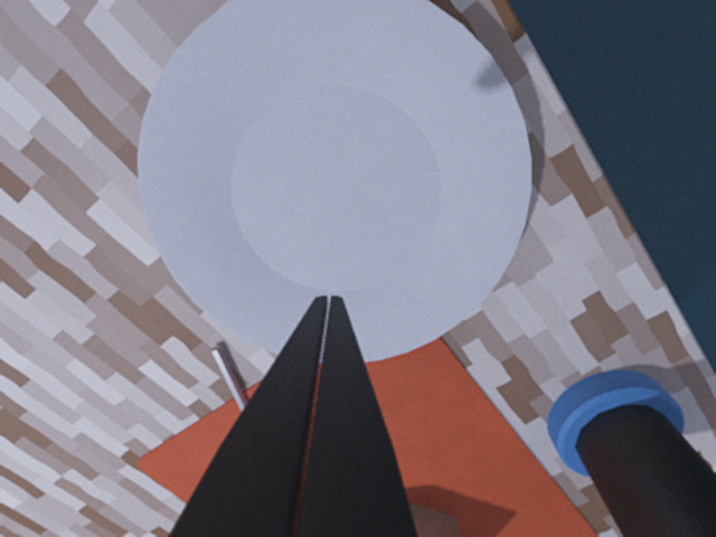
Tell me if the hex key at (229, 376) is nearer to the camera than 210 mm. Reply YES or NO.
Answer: NO
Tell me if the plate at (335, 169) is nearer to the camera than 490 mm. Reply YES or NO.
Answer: YES
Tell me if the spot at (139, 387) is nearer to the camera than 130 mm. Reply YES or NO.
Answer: NO
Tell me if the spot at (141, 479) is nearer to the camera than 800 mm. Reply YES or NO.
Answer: YES
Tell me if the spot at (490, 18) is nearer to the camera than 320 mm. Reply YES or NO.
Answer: YES
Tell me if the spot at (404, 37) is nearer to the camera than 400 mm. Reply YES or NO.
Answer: YES
